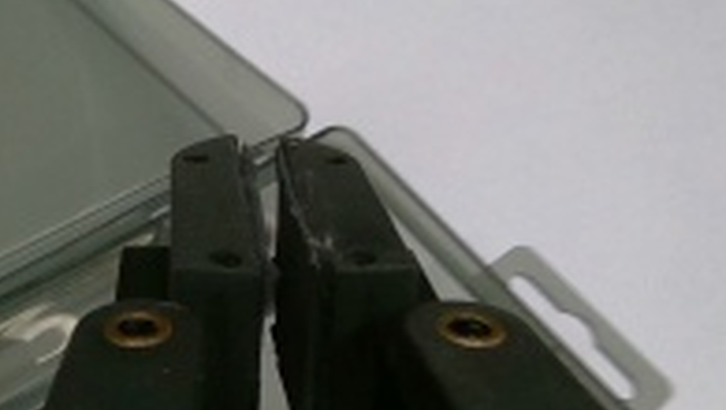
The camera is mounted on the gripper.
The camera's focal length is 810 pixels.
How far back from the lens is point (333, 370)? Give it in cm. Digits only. 7.6
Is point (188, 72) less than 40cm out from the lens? yes
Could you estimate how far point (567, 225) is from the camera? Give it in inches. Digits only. 9.7
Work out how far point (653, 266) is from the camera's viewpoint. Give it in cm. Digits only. 24.6
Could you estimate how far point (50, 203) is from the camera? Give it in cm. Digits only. 17.9
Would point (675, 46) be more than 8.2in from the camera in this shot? yes
